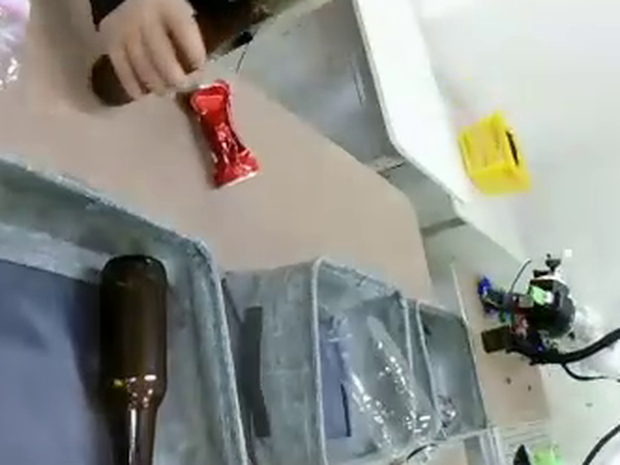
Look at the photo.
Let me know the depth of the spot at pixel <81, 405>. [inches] 19.3in
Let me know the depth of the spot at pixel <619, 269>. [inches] 136.2in
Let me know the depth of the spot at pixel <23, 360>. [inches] 17.9in
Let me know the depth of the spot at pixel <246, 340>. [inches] 26.1in
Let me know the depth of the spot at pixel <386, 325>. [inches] 35.2in
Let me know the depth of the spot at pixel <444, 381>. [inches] 48.0in
